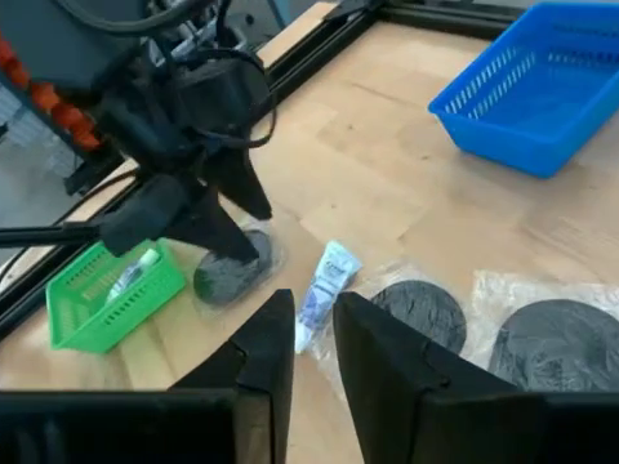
Q1. How far does the disc at 234,273 lie from the point of view of this shot? Use inches.
A1. 16.7 in

Q2. In this picture, how far from the camera is the surface at 481,364? Use inches.
A2. 11.4 in

Q3. Next, the distance between the disc at 234,273 and the surface at 382,214. Use inches.
A3. 6.3 in

Q4. What's the length of the vector from the surface at 54,208 to the surface at 423,184? Use inches.
A4. 105.0 in

Q5. the surface at 136,331 further from lens than the surface at 258,30
A5. No

